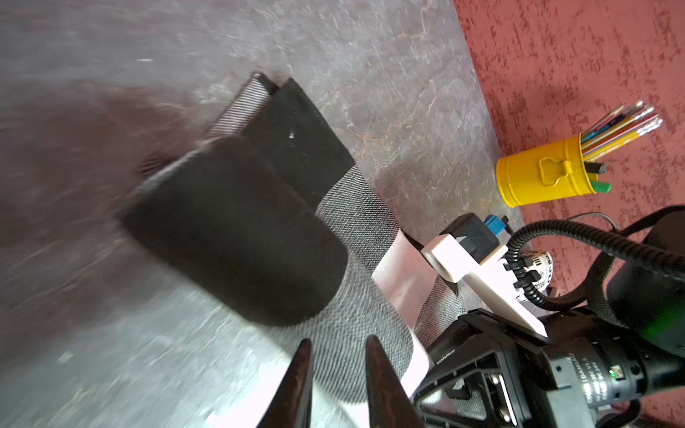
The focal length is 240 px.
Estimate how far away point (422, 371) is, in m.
0.16
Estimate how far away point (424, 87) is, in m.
0.34
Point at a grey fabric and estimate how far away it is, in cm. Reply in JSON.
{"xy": [360, 219], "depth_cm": 22.8}
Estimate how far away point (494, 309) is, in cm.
18.9
